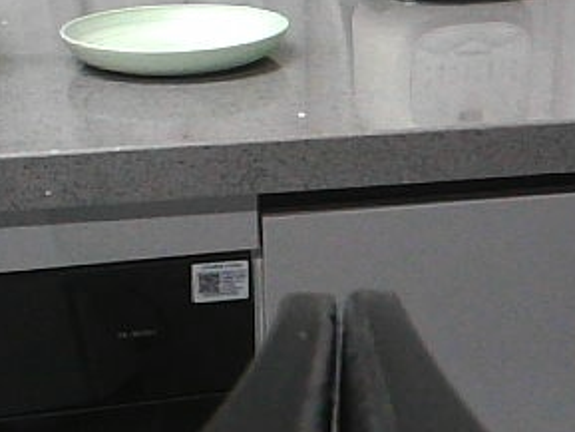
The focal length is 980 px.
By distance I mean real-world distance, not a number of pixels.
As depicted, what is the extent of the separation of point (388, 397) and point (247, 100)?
25.42 inches

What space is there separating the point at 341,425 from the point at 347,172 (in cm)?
55.4

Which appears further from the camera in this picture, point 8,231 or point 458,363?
point 458,363

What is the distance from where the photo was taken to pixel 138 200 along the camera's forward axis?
651mm

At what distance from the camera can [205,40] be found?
0.880 m

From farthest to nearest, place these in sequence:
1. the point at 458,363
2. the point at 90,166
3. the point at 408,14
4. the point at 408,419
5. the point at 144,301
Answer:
the point at 408,14
the point at 458,363
the point at 144,301
the point at 90,166
the point at 408,419

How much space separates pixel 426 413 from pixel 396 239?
24.07 inches

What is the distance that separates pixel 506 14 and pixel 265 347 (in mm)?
954

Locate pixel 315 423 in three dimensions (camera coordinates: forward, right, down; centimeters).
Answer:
(9.0, 0.3, 1.8)

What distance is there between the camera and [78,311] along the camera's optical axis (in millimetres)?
690

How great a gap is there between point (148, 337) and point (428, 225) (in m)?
0.210

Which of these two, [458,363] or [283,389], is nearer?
[283,389]

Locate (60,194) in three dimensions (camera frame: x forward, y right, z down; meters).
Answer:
(0.639, -0.143, -0.014)

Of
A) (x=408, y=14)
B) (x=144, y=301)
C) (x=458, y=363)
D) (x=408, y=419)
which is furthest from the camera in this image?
(x=408, y=14)

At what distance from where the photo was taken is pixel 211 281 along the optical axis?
0.694 metres

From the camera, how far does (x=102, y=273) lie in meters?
0.681

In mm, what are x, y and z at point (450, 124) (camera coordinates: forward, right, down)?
(671, 112, -62)

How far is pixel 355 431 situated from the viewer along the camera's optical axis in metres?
0.099

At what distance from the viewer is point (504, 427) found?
2.532 ft

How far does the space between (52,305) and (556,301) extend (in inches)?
14.18

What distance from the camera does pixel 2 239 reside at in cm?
66.1

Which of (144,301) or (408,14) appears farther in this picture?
(408,14)

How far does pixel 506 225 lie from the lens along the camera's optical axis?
2.312 ft
